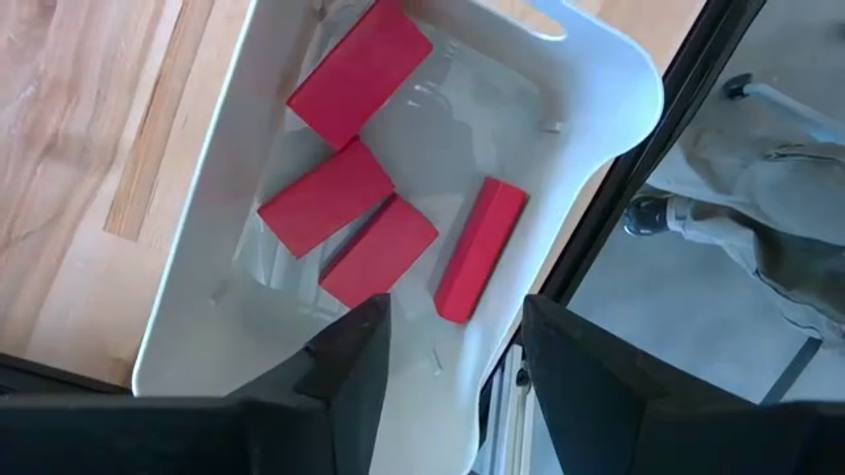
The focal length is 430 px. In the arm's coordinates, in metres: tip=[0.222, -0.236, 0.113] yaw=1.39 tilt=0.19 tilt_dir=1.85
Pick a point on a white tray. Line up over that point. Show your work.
White tray: pixel (580, 79)
Where the gripper would land: (408, 222)
Offset right in the image ≈ 0.070 m
Offset up in the image ≈ 0.066 m
Image right, in the arm's axes = (cos(yaw), sin(yaw)) = (cos(1.39), sin(1.39)) = (0.180, 0.984)
Image up, in the arm's axes = (-sin(yaw), cos(yaw)) = (-0.984, 0.180)
Move = offset right × image right + offset up × image up = 0.070 × (0.180, 0.984) + 0.066 × (-0.984, 0.180) = (-0.052, 0.081) m
Target = tip + move = (0.222, -0.236) + (-0.052, 0.081) = (0.170, -0.155) m
Length of the move = √((-0.052)² + 0.081²) = 0.096 m
Lined up before the move (within 0.02 m)? 0.096 ≥ 0.02, so no
